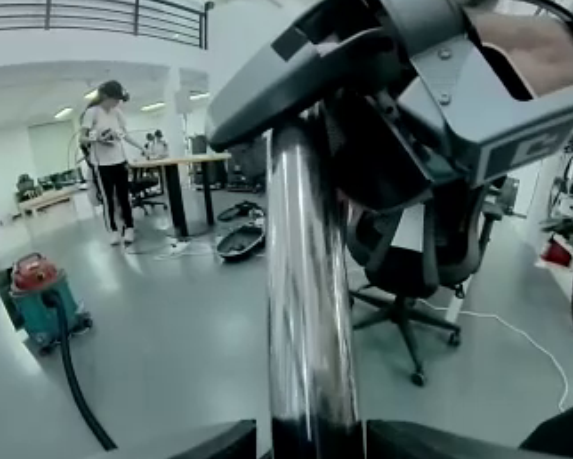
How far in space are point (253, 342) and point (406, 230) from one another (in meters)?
0.867

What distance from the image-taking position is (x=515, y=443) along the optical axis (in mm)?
570

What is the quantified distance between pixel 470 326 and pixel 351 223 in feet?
3.264

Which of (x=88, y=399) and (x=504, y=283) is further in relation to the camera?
(x=504, y=283)

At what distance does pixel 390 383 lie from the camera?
3.041ft

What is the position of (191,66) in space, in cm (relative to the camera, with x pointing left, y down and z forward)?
(190.3, -329.8, 515.4)

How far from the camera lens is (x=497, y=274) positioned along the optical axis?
1.868 meters

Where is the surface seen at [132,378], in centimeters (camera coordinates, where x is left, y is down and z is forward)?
(70.1, 61.9, 99.8)

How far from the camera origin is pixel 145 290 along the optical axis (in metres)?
1.725

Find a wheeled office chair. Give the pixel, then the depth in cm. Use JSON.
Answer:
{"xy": [420, 271], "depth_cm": 83.6}

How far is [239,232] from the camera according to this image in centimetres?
241.1

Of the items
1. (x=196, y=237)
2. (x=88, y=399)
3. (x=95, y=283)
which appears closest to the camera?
(x=88, y=399)

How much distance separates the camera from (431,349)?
3.606 feet

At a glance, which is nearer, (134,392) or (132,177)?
(134,392)

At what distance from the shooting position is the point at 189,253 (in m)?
2.297

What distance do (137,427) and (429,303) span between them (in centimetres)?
166.5

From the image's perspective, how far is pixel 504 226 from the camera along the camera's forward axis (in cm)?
337.4

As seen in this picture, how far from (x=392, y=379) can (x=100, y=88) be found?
3141 millimetres
